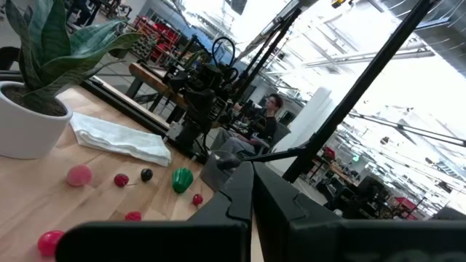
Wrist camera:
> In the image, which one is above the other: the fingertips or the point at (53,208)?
the fingertips
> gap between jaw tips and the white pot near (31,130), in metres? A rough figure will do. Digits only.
0.36
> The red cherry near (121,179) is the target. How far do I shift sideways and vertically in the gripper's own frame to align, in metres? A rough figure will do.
left by 0.21, down by 0.17
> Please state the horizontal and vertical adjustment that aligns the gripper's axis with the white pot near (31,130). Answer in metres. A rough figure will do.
left by 0.29, down by 0.05
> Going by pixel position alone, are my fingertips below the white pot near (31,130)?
yes
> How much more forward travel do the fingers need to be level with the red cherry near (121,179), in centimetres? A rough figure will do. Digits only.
27
